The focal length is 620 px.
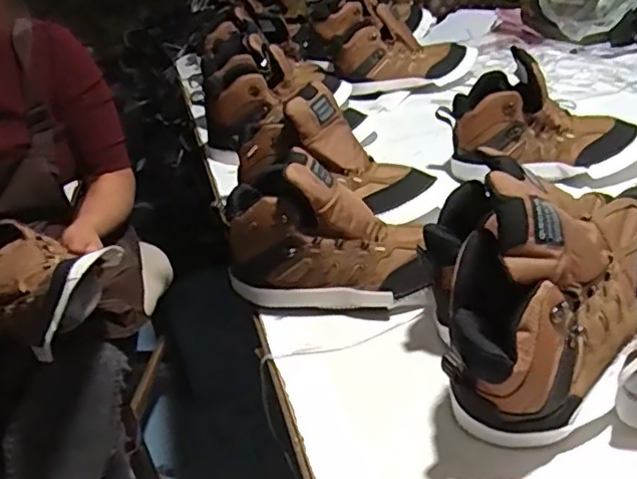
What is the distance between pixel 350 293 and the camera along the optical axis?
645mm

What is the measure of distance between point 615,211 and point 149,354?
3.949 ft

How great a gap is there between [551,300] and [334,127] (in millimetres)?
426

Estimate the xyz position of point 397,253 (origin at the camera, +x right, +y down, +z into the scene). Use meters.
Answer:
(0.085, 0.015, 0.660)

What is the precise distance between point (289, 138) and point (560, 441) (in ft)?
1.522

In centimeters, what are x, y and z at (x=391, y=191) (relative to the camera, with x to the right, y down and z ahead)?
(9.3, -6.1, 78.0)

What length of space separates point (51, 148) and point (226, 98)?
0.960 ft

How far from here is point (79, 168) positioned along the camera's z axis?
1.045 m

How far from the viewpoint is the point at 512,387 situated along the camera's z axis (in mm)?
444

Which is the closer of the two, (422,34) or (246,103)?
(246,103)

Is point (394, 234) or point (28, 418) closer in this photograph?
point (394, 234)

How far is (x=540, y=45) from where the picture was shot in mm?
1460

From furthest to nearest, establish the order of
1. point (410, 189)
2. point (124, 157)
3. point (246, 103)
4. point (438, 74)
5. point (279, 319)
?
point (438, 74) → point (124, 157) → point (246, 103) → point (410, 189) → point (279, 319)

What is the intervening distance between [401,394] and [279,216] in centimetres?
21.2

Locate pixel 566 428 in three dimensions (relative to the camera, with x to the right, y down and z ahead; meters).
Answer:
(0.199, 0.152, 0.493)

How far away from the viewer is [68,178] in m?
1.044

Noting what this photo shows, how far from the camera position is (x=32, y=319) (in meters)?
0.770

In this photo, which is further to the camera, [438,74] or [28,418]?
[438,74]

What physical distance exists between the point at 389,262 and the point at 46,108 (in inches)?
27.03

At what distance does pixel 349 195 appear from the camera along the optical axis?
656mm

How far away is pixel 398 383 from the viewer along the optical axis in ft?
1.861

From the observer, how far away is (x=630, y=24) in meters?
1.371

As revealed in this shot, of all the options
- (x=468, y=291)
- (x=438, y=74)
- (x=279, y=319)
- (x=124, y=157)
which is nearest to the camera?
(x=468, y=291)
